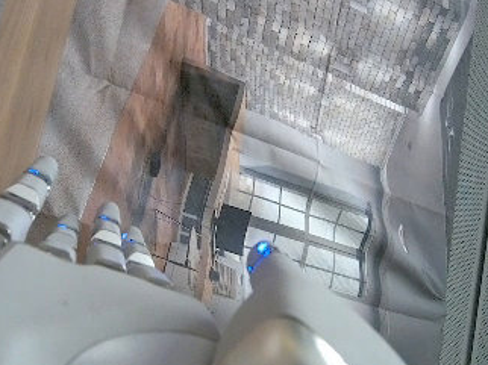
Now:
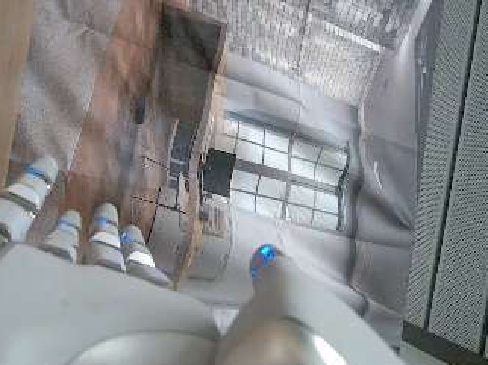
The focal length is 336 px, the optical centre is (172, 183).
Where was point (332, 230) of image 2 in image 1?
[353, 297]
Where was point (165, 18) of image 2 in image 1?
[184, 76]
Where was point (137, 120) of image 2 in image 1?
[151, 173]
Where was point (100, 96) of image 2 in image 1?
[116, 148]
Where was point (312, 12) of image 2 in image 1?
[332, 73]
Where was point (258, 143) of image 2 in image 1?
[274, 200]
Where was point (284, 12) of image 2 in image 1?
[303, 72]
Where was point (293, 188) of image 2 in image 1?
[310, 249]
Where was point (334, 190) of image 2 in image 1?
[355, 253]
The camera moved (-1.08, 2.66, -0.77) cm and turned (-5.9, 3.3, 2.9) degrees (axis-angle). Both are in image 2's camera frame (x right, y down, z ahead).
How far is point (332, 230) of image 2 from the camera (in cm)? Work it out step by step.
In image 1: (353, 297)
Lens distortion: small, but non-square pixels can throw off triangulation
Depth ≈ 68.3 cm
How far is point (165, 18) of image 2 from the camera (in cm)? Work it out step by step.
In image 1: (184, 76)
Lens distortion: small, but non-square pixels can throw off triangulation
Depth ≈ 57.4 cm
